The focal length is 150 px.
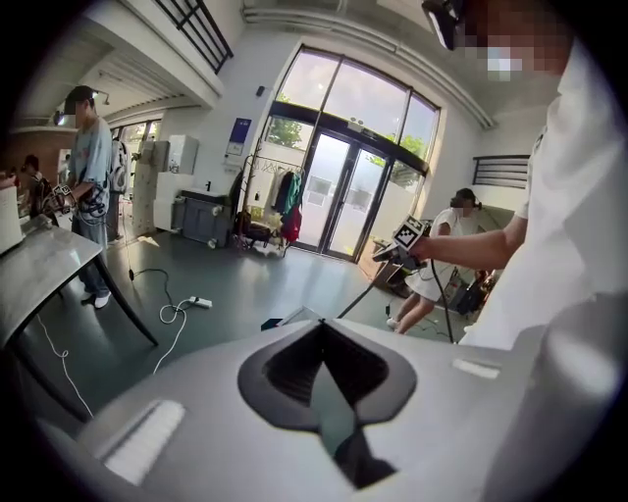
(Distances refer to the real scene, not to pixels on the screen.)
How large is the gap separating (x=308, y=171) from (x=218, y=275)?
7.579 feet

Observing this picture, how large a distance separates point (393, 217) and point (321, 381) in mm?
3194

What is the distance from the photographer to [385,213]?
2.966m

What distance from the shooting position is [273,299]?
58.20 inches

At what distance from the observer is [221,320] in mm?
1020

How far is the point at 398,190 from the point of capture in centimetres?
283.4

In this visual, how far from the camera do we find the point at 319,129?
2.324 meters

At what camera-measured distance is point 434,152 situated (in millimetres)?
2437

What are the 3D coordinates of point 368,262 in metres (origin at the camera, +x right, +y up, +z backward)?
(1.004, -0.230, -2.813)

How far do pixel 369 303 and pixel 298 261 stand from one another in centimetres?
133.2

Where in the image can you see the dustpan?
(298, 320)

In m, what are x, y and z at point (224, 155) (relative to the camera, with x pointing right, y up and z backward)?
(-1.628, 1.672, -2.084)

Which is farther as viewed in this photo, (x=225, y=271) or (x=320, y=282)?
(x=320, y=282)

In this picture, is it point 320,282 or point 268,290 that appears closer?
point 268,290

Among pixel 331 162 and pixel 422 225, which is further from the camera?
pixel 331 162

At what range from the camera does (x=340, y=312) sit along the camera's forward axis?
1.599m

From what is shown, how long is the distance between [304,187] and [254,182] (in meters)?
0.930

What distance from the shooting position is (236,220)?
2362 mm
